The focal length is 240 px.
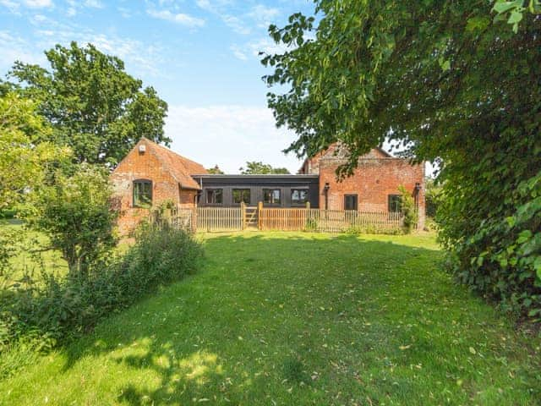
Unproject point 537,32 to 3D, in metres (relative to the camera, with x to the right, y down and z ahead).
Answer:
(3.32, -2.12, 3.01)

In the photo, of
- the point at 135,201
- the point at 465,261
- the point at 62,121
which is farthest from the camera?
the point at 62,121

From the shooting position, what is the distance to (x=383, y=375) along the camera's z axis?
2.49 m

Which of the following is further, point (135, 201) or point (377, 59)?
point (135, 201)

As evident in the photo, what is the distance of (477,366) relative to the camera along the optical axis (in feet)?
8.29

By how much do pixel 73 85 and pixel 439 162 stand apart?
32.5 m

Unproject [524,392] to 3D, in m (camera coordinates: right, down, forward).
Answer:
(2.26, 1.68, 2.15)

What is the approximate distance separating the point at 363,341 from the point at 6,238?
5.35 meters

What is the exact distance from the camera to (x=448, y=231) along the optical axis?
467 centimetres

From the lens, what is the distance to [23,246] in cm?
397

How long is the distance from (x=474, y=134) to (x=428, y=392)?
3.77m

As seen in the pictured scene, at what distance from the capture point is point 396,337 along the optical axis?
3158mm

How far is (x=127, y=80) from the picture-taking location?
87.9 feet

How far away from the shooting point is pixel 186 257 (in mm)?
5922

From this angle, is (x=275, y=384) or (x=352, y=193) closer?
(x=275, y=384)

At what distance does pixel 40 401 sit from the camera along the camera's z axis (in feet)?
7.20

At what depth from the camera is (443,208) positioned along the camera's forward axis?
16.5 feet

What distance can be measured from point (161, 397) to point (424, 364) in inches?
107

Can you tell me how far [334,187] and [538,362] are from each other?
14062 mm

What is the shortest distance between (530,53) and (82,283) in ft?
21.5

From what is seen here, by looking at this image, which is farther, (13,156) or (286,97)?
(286,97)

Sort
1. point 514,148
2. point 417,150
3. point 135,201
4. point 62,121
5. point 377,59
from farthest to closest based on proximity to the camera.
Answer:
point 62,121 > point 135,201 > point 417,150 > point 514,148 > point 377,59

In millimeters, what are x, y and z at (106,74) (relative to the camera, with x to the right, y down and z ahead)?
(-17378, -13696, 25734)
